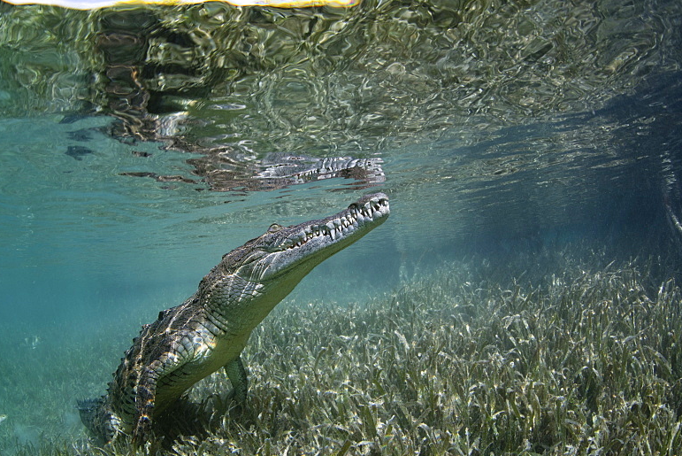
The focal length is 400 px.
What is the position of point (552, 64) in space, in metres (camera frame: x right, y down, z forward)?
(4.09, -3.17, 8.23)

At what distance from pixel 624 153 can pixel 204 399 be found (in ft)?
59.3

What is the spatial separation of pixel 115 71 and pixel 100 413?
5.24 m

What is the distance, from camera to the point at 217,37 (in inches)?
235

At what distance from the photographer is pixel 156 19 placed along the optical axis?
213 inches

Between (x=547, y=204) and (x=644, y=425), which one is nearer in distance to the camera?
(x=644, y=425)

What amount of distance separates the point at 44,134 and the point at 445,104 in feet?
29.5

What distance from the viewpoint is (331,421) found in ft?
12.8

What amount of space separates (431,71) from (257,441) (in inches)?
273

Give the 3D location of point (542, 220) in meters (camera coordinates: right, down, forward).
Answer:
(18.28, -0.63, 37.60)

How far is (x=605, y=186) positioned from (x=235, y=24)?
24.4 meters

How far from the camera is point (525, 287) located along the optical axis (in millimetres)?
11948

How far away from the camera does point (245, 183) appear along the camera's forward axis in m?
13.8

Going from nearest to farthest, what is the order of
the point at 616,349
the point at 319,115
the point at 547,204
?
the point at 616,349
the point at 319,115
the point at 547,204

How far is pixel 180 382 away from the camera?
13.6 feet

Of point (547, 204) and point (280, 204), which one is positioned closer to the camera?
point (280, 204)

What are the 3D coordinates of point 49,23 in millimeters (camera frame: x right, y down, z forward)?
(-3939, -2747, 5282)

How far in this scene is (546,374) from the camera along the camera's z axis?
457 cm

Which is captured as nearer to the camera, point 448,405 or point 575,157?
point 448,405

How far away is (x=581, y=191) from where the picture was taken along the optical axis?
2448 cm

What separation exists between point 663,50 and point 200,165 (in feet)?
35.8

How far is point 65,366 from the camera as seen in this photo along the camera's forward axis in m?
14.9

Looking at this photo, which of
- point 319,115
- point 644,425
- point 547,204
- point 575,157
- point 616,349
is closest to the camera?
point 644,425
